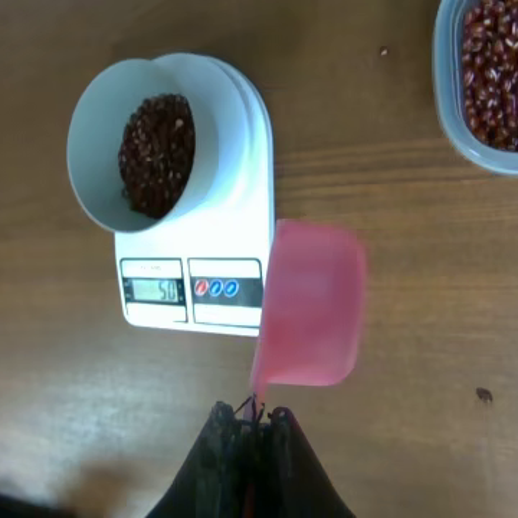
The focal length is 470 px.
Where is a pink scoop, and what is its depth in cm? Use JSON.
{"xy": [317, 264], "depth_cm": 11.9}
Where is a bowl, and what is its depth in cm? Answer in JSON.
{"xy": [135, 79], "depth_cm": 34.0}
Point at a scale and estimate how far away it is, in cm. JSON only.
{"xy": [193, 259], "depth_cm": 38.3}
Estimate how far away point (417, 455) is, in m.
0.33
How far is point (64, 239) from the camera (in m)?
0.48
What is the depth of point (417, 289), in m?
0.32
